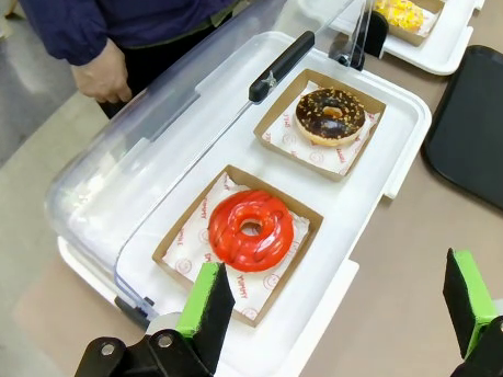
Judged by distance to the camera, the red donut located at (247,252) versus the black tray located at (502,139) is closer.
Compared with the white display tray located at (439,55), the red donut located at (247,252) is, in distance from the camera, closer.
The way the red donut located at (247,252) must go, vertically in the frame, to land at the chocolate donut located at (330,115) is up.
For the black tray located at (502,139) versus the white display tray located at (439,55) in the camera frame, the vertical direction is down.
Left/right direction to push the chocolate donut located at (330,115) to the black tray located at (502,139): right.
